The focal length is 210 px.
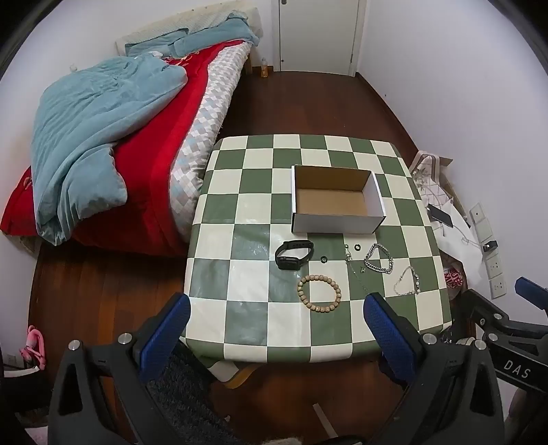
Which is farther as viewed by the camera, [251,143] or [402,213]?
[251,143]

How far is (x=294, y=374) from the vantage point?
2.069 ft

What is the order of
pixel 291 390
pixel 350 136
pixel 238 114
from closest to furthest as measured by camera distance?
pixel 291 390 < pixel 350 136 < pixel 238 114

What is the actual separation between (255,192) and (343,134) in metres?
1.10

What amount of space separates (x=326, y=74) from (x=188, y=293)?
2531 millimetres

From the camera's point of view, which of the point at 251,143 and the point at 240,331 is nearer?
the point at 240,331

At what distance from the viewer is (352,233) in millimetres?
422

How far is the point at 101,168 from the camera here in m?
0.40

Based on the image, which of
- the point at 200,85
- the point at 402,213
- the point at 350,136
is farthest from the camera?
the point at 350,136

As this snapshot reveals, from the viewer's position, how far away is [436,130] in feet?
2.92

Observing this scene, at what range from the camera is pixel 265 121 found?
1380 mm

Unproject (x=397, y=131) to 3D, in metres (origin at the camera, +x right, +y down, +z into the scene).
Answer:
(0.967, -0.730, 1.343)

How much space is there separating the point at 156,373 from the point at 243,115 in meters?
1.63

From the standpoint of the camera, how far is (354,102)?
1.56m

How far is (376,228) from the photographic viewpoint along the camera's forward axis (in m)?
0.40

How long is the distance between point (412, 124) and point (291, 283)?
4.785ft

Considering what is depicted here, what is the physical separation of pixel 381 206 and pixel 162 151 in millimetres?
563

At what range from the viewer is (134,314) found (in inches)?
29.12

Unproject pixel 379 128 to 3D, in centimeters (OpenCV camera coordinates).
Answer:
(81.5, -74.1, 137.4)

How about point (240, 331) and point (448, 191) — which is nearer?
point (240, 331)

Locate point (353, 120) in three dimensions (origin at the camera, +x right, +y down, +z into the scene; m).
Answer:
(0.610, -0.795, 1.406)

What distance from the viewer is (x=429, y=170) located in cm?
79.3

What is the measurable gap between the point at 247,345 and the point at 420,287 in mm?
369
